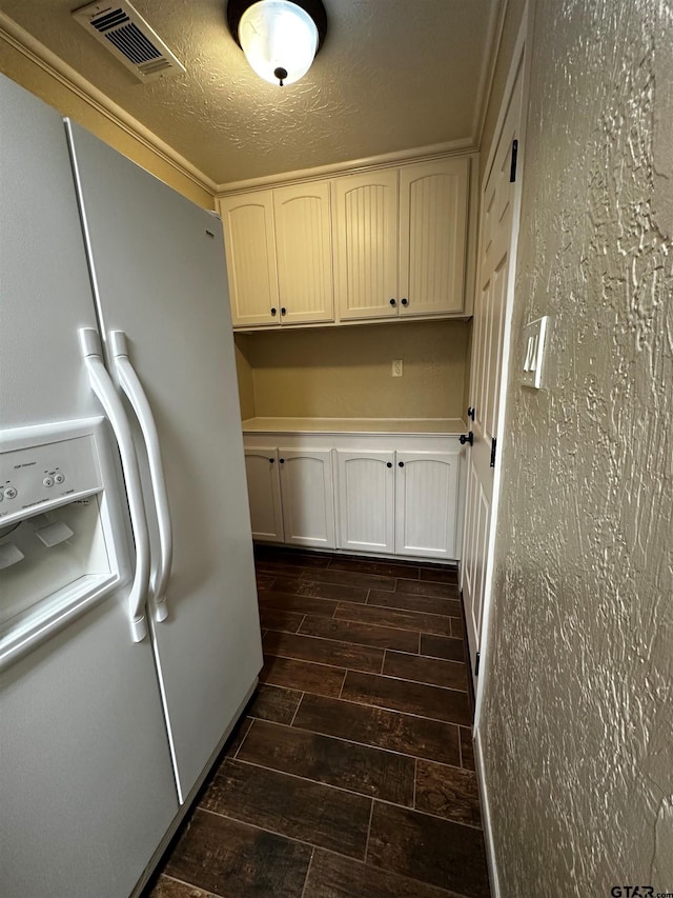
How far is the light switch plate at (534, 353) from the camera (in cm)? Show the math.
Endpoints: (537, 318), (530, 388)
Actual size ≈ 14.6 cm
Size in the image = sqrt((537 - 530)^2 + (388 - 318)^2) = 70 px
Focal length ≈ 360 px
Distance from the camera = focal length * actual size / size in the image = 360 * 14.6 / 70 = 75.1 cm
